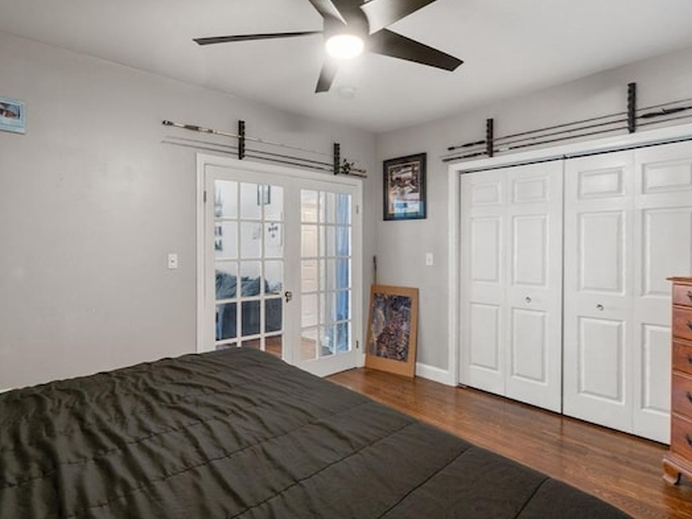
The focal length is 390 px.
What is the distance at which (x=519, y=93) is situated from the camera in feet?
10.1

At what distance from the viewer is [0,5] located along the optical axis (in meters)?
1.92

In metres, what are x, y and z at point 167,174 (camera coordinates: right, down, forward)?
(-1.30, -0.61, 2.77)

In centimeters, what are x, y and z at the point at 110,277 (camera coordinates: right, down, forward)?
(-156, 12, 255)

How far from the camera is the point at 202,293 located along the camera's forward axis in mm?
2960

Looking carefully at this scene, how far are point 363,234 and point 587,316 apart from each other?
214cm

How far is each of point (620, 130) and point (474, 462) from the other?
2.64 metres

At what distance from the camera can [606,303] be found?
9.14 feet

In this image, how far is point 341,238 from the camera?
157 inches

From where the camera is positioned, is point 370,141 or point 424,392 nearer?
point 424,392

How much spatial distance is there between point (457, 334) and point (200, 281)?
2.32 meters

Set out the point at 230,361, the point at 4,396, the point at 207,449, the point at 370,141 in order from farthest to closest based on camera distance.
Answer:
the point at 370,141 → the point at 230,361 → the point at 4,396 → the point at 207,449

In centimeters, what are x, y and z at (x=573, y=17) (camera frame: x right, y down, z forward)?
(120, -128, 204)

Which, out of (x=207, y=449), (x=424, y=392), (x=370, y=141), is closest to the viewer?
(x=207, y=449)

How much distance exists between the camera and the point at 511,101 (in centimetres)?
318

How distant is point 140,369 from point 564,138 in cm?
316

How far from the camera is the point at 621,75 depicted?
8.64ft

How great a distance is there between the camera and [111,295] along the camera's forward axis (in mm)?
2553

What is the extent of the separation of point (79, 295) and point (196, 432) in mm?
1779

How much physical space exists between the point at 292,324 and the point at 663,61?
331 centimetres

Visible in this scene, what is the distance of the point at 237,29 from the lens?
6.99 ft

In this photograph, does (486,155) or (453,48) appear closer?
(453,48)

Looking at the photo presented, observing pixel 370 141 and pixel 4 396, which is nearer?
pixel 4 396
